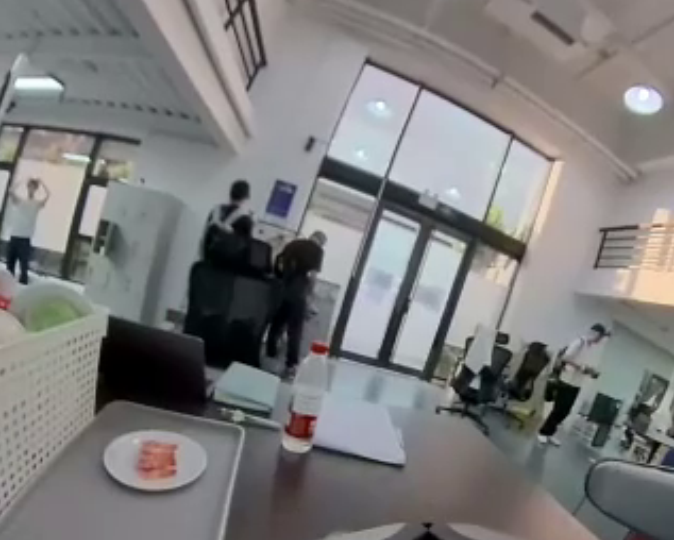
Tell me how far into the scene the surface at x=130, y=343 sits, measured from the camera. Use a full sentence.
In camera coordinates, the surface at x=130, y=343 has a depth of 58.0 centimeters.
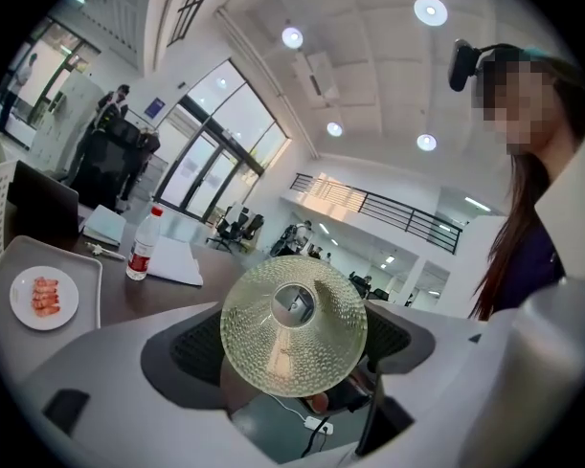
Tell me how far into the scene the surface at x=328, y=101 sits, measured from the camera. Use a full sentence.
In camera coordinates, the surface at x=328, y=101 has a depth of 380.1 centimeters.
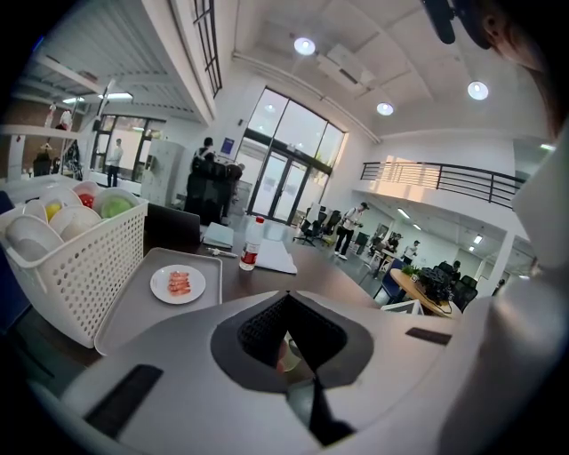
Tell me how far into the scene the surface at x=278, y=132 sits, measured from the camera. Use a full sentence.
In camera coordinates, the surface at x=278, y=132 has a depth of 387.0 centimeters.
